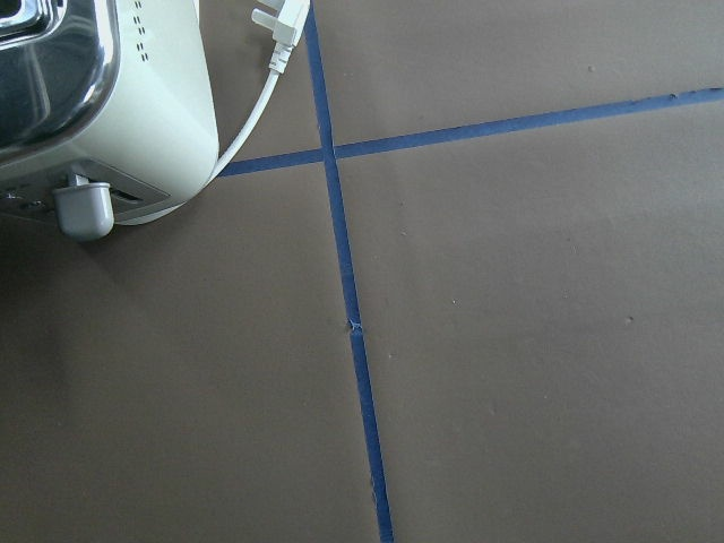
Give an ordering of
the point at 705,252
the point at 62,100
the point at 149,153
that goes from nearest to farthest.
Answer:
the point at 62,100, the point at 149,153, the point at 705,252

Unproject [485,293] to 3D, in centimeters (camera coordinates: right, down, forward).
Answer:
(9.4, 1.4, 39.9)

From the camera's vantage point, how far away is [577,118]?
0.399 meters

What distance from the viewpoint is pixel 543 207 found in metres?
0.399

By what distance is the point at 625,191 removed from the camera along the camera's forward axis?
1.304 feet

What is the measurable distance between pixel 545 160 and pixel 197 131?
0.252m

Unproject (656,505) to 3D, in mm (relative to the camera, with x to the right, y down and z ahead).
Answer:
(221, 173, 393)

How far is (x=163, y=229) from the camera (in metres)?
0.406

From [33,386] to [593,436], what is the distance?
0.430 m

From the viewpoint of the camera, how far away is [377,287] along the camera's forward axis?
1.317 feet

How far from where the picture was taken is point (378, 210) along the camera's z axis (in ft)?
1.319

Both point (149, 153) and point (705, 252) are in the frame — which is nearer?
point (149, 153)

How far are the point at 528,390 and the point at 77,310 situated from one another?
351mm

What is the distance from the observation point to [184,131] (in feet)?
1.019

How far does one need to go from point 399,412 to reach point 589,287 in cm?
17.2

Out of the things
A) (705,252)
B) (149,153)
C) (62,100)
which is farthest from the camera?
(705,252)

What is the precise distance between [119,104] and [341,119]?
197mm

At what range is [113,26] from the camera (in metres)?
0.222

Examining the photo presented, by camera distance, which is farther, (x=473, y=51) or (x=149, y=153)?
(x=473, y=51)

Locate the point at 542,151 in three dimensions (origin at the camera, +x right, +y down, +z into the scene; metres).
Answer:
(0.136, -0.094, 0.399)

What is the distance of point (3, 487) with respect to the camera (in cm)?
40.6

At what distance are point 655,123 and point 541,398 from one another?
225 mm

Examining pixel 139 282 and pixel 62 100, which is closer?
pixel 62 100
